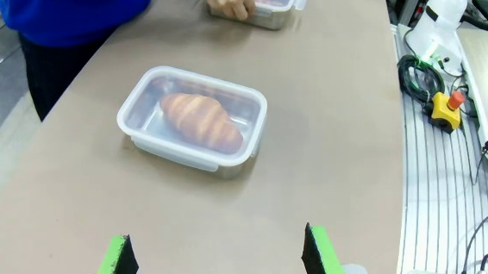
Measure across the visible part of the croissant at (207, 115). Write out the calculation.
Real size ~ 7.2 cm
Edge pixels: (186, 139), (219, 103)
Size in the image = sqrt((219 - 186)**2 + (139 - 103)**2) = 49 px
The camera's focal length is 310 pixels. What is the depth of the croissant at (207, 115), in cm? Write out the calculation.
Depth = focal length * real size / size in the image = 310 * 7.2 / 49 = 45.6 cm
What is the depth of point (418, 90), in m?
0.705
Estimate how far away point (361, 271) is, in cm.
10.5
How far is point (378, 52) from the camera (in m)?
0.604
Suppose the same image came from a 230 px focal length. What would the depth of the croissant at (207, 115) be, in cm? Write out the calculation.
Depth = focal length * real size / size in the image = 230 * 7.2 / 49 = 33.8 cm
